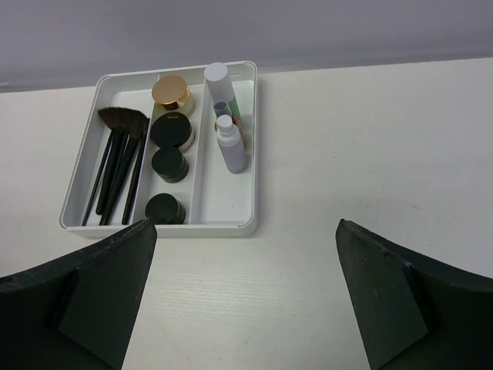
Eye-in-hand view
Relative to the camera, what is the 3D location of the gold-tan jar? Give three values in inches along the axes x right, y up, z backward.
-4.4, 5.6, -18.2

